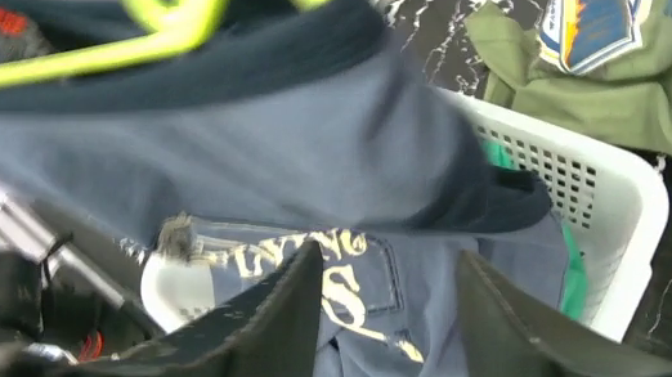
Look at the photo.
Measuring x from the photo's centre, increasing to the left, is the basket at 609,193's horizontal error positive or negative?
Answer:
negative
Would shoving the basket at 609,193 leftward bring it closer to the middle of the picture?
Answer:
yes
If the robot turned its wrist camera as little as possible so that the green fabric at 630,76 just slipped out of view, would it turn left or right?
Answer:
left
